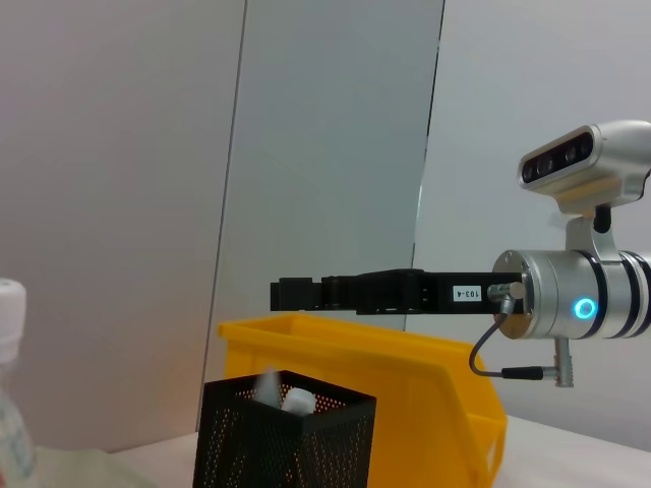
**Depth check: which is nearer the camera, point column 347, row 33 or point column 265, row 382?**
Point column 265, row 382

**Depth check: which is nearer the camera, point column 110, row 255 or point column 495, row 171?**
Point column 110, row 255

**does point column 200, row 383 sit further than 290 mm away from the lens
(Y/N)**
Y

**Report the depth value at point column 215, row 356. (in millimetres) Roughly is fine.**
Approx. 613 mm

